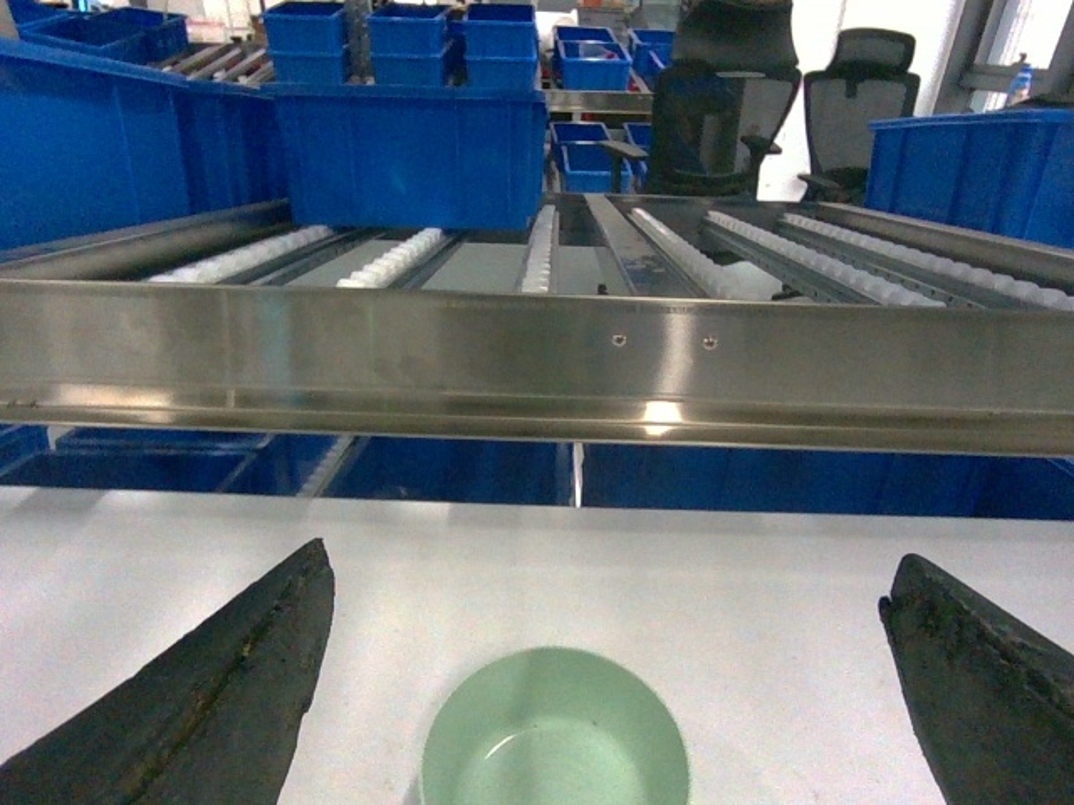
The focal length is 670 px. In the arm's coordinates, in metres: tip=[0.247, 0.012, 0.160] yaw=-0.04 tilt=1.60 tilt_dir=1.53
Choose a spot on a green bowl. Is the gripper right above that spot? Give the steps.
Green bowl: at (554, 738)
Going straight down, the gripper lands: below the picture
Gap right in the picture ~ -0.005 m
Gap up in the picture ~ 0.151 m
Picture right, in the arm's axes = (cos(yaw), sin(yaw)) = (cos(-0.04), sin(-0.04)) = (0.999, -0.040)
Picture up, in the arm's axes = (-sin(yaw), cos(yaw)) = (0.040, 0.999)
Move = gap right * picture right + gap up * picture up = -0.005 * (0.999, -0.040) + 0.151 * (0.040, 0.999) = (0.001, 0.151) m
Target = tip + move = (0.247, 0.012) + (0.001, 0.151) = (0.248, 0.163) m
Distance to move = sqrt(0.001**2 + 0.151**2) = 0.151 m
Lined up (within 0.02 m)? 0.151 >= 0.02, so no
